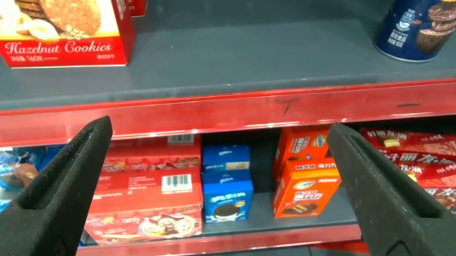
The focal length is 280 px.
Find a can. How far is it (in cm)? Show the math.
Location: (427, 13)
Opposite edges: (393, 3), (451, 34)
Apparent size = √((451 − 393)² + (34 − 3)²) = 66 px
True size ≈ 7.0 cm
Distance = focal length × true size ÷ apparent size = 280 × 7.0 ÷ 66 = 29.7 cm
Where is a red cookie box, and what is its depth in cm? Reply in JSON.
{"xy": [147, 203], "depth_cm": 51.3}
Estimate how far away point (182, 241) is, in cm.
61.9
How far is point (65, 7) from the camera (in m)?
0.275
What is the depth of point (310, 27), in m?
0.364
